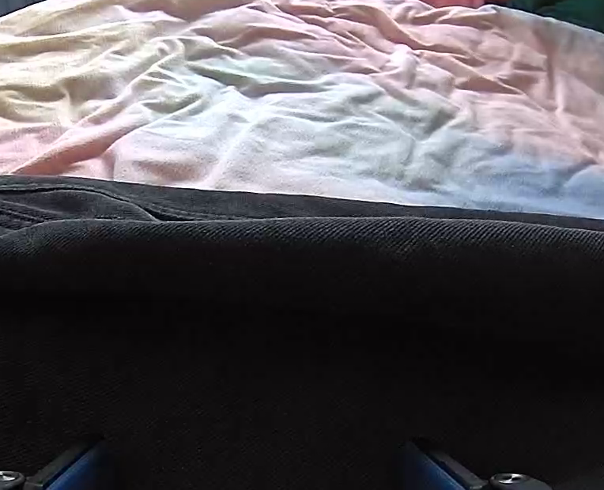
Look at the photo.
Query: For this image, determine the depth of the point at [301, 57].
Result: about 20.7 inches
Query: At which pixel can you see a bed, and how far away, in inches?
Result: [293, 107], 17.1 inches
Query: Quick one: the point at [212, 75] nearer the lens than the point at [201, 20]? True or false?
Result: true
